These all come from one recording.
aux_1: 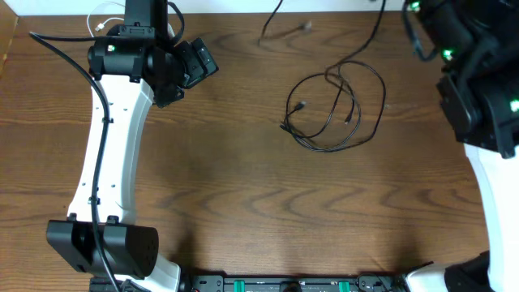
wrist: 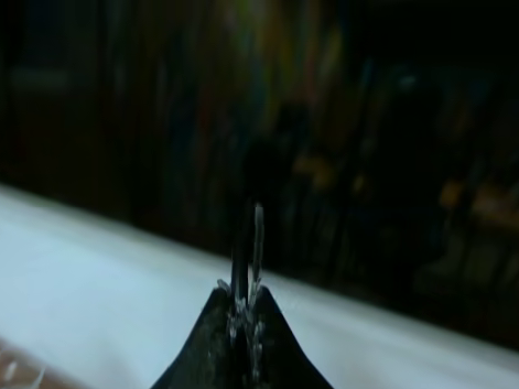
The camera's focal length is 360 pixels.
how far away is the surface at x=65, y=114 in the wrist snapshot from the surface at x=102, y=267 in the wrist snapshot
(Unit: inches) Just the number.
15.2
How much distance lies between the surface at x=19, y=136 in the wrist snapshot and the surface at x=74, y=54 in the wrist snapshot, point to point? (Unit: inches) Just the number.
11.1
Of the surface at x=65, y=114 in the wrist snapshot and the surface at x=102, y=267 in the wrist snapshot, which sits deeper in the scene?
surface at x=65, y=114 in the wrist snapshot
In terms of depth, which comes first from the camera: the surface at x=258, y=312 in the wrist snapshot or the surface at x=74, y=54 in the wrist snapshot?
surface at x=258, y=312 in the wrist snapshot
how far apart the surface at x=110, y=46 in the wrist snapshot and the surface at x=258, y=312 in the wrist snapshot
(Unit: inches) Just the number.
30.3
